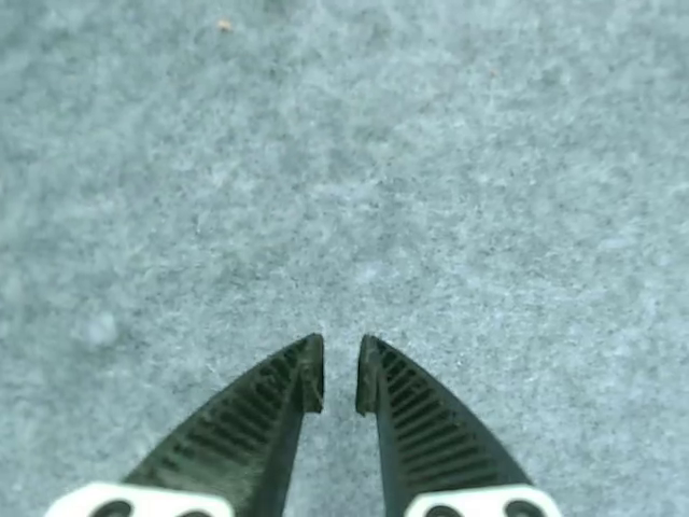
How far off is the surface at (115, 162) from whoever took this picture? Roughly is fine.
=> 13 centimetres
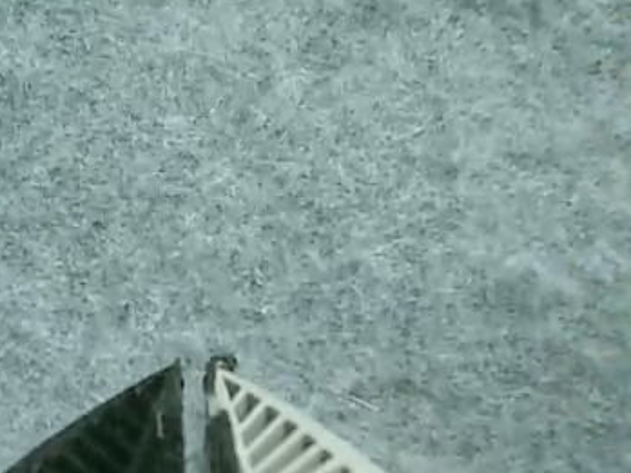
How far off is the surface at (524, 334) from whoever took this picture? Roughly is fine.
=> 18 centimetres
